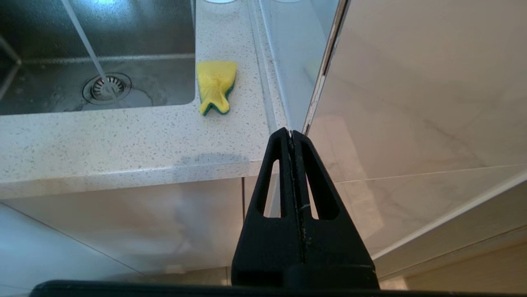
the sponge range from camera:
38.6 cm.
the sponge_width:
4.8 cm.
